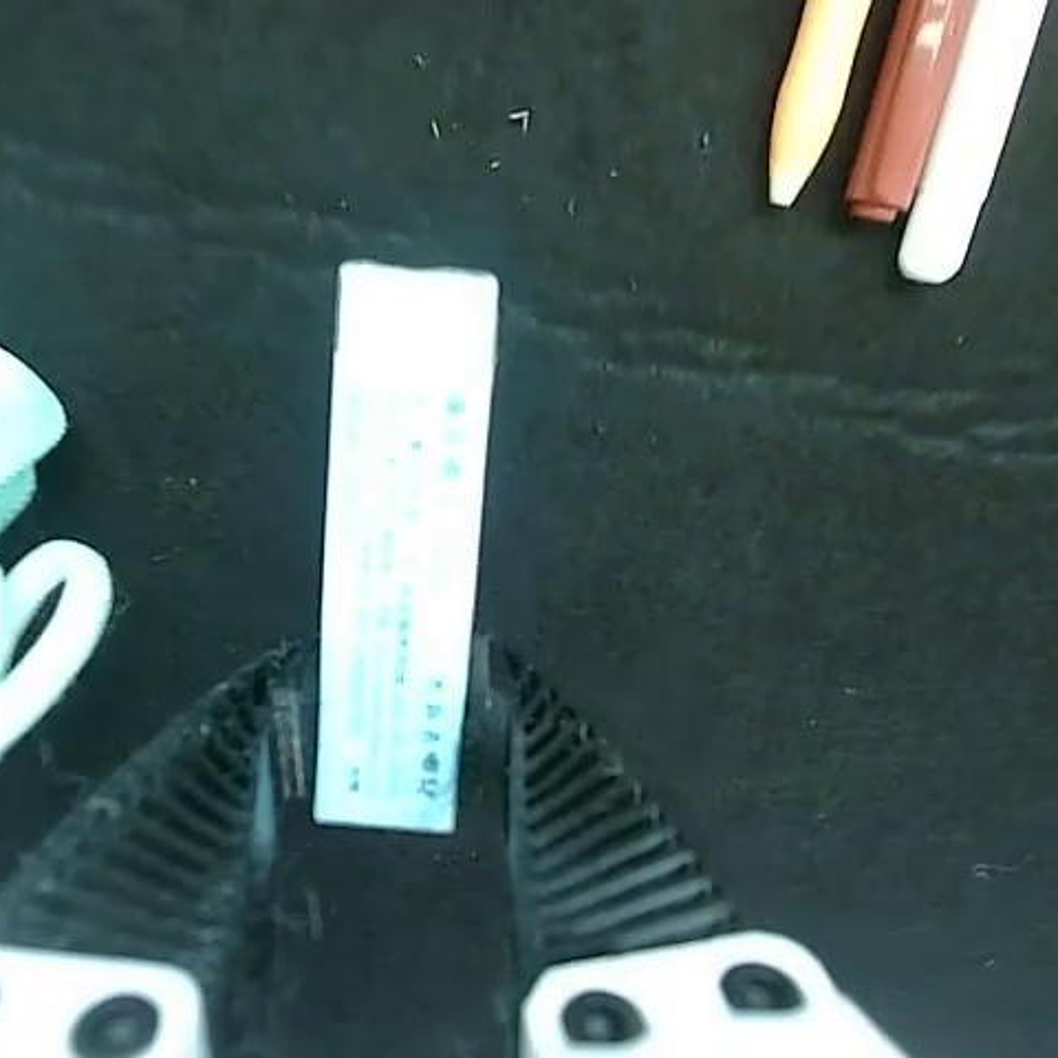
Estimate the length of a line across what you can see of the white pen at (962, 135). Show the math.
True size ~ 1.4 cm
Edges: (938, 128), (1001, 147)
Size in the image = sqrt((1001 - 938)**2 + (147 - 128)**2) = 66 px
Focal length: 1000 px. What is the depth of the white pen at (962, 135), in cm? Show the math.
Depth = focal length * true size / size in the image = 1000 * 1.4 / 66 = 21.2 cm
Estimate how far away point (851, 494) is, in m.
0.231
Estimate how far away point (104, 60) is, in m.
0.209
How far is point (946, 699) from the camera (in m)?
0.243
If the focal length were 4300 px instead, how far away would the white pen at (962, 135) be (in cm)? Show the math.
Depth = focal length * true size / size in the image = 4300 * 1.4 / 66 = 91.2 cm
